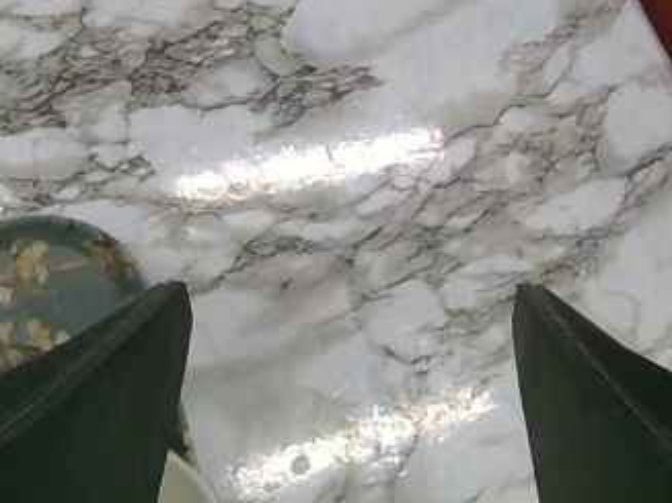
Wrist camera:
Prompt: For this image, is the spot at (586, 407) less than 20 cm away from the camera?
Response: Yes

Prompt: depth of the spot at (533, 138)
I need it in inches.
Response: About 17.2 in

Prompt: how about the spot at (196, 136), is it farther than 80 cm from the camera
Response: No

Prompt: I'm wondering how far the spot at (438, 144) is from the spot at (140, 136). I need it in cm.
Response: About 15.0 cm

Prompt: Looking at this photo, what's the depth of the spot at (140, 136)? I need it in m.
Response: About 0.360 m

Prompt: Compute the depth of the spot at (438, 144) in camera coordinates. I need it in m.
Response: About 0.415 m

